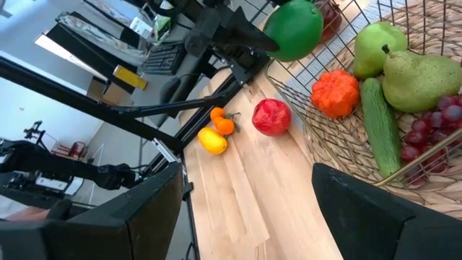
The gripper must shift which way to line up with the orange fruit, left or right?
Answer: right
Please report the distance between the fingertips and the cucumber.
Answer: 11.5 inches
Distance the end effector must still advance to draw level with the orange fruit?
Answer: 11.0 inches
